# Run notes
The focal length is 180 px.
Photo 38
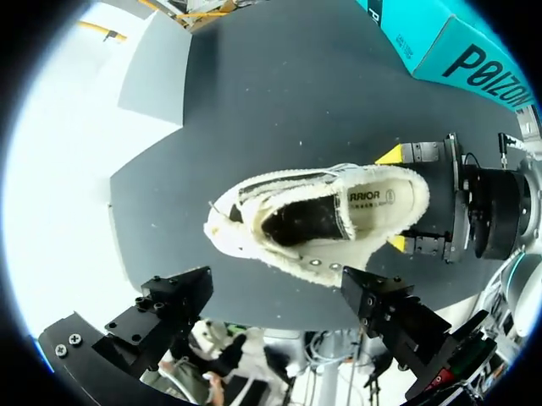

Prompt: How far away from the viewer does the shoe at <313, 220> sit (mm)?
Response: Seen from the camera, the shoe at <313, 220> lies at a depth of 153 millimetres.

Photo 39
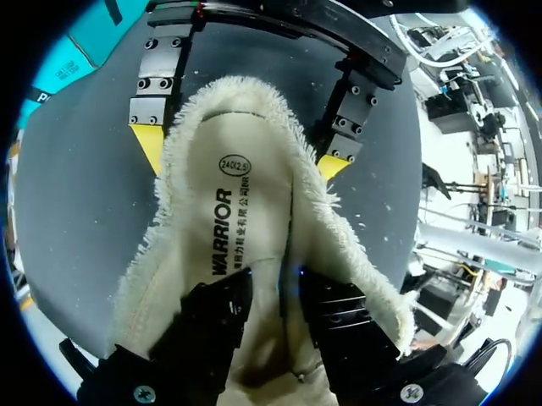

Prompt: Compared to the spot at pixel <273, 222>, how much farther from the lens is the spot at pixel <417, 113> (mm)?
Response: Along the depth axis, the spot at pixel <417, 113> lies beyond the spot at pixel <273, 222> by 62 millimetres.

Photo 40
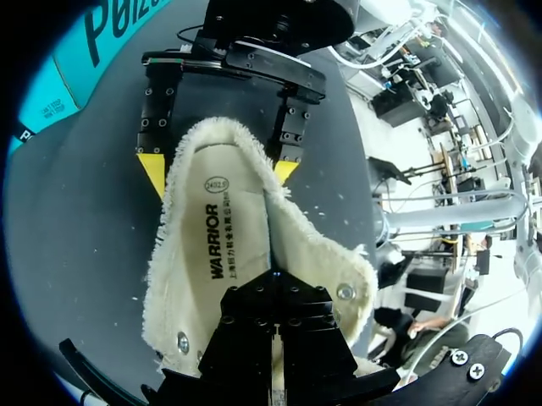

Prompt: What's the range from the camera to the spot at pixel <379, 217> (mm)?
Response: Relative to the camera, the spot at pixel <379, 217> sits at a depth of 877 millimetres.

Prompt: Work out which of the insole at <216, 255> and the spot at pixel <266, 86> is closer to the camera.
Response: When the insole at <216, 255> and the spot at pixel <266, 86> are compared by distance to the camera, the closer is the insole at <216, 255>.

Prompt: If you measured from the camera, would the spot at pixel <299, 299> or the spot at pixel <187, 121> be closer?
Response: Of the spot at pixel <299, 299> and the spot at pixel <187, 121>, the lower depth value goes to the spot at pixel <299, 299>.

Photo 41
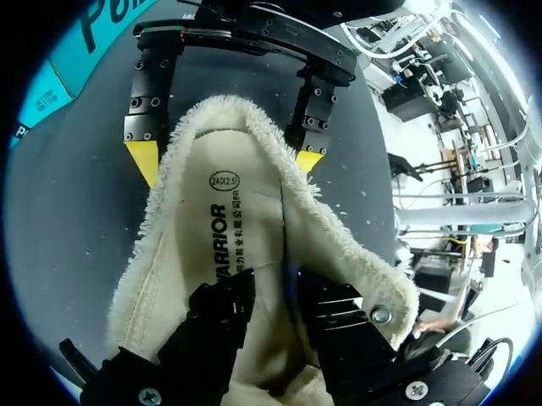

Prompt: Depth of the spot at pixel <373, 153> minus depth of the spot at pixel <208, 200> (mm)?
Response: With the spot at pixel <208, 200> set to zero depth, the spot at pixel <373, 153> sits at 102 millimetres.

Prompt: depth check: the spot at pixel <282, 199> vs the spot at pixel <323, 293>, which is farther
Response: Out of the spot at pixel <282, 199> and the spot at pixel <323, 293>, the one further from the camera is the spot at pixel <282, 199>.

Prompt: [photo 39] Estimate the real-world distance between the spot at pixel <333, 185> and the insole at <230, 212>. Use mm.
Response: The insole at <230, 212> lies at a distance from the spot at pixel <333, 185> of about 80 millimetres.

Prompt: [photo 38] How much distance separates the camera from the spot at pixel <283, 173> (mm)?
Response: Seen from the camera, the spot at pixel <283, 173> lies at a depth of 215 millimetres.

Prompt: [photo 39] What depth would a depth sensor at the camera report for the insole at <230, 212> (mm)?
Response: By my estimate, the insole at <230, 212> is 102 millimetres from the camera.

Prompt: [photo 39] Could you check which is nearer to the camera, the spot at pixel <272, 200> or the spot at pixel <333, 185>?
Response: Of the two, the spot at pixel <272, 200> and the spot at pixel <333, 185>, the one nearest the camera is the spot at pixel <272, 200>.

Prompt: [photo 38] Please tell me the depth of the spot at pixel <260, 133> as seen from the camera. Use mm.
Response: Relative to the camera, the spot at pixel <260, 133> sits at a depth of 229 millimetres.

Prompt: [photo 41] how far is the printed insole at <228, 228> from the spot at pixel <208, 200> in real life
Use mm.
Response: Taking depth into account, the spot at pixel <208, 200> and the printed insole at <228, 228> are 19 millimetres apart.

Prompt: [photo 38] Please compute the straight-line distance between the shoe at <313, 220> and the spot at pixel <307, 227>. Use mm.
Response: The Euclidean distance from the shoe at <313, 220> to the spot at pixel <307, 227> measures 9 millimetres.

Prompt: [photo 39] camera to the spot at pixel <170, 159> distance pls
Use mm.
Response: The spot at pixel <170, 159> has a depth from the camera of 81 millimetres.

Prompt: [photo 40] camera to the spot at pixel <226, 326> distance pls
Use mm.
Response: The spot at pixel <226, 326> is at a depth of 61 millimetres.

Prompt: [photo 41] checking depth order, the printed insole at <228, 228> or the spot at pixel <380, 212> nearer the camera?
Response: The printed insole at <228, 228> and the spot at pixel <380, 212> differ in depth, and the closer of them is the printed insole at <228, 228>.

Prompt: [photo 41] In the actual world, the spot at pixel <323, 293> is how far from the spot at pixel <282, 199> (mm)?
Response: The 3D distance between the spot at pixel <323, 293> and the spot at pixel <282, 199> comes to 58 millimetres.

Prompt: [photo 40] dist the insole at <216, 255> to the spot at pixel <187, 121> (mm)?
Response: Taking depth into account, the insole at <216, 255> and the spot at pixel <187, 121> are 123 millimetres apart.

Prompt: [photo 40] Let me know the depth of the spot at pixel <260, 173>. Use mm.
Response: The image puts the spot at pixel <260, 173> at a depth of 119 millimetres.

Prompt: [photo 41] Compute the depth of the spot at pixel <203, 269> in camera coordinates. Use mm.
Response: By my estimate, the spot at pixel <203, 269> is 94 millimetres from the camera.

